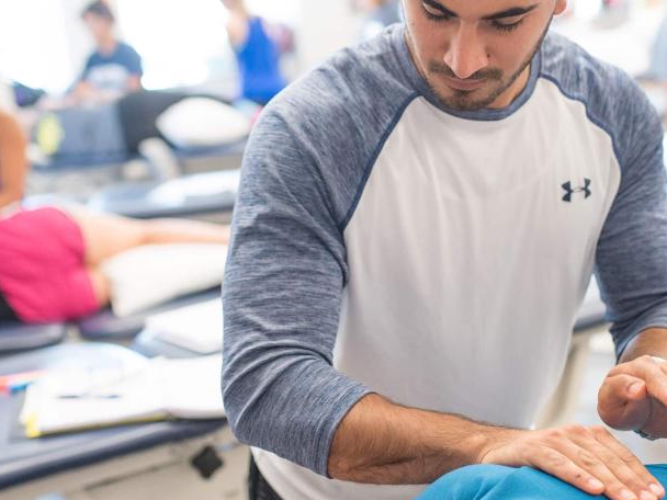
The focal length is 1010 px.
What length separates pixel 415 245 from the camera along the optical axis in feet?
3.31

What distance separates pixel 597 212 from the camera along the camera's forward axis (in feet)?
3.60

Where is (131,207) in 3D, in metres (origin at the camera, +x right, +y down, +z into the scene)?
(-0.70, -0.15, 3.48)

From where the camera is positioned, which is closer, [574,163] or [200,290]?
[574,163]

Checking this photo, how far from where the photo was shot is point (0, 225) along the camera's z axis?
2675 mm

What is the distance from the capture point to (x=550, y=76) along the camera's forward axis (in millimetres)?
1075

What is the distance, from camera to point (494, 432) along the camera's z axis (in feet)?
2.88

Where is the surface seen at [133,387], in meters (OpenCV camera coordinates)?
(-0.33, 0.22, 1.65)

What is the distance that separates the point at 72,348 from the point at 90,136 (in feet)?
10.6

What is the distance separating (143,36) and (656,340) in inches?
279

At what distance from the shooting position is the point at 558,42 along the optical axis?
3.70ft

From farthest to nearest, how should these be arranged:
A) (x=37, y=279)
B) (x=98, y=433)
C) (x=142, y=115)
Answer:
1. (x=142, y=115)
2. (x=37, y=279)
3. (x=98, y=433)

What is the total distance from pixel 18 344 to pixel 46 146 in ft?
9.35

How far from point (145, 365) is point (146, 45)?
632cm

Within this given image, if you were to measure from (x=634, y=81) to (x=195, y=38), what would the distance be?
22.8 ft

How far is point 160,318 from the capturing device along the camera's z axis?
80.2 inches

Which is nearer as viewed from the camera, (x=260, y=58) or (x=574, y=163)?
(x=574, y=163)

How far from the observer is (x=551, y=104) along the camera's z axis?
1066 mm

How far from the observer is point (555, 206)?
41.6 inches

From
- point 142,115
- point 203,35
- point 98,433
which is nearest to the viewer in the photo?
point 98,433

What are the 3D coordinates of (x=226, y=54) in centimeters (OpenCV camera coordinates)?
(-84, -153, 789)

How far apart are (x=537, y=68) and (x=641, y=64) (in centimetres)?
317
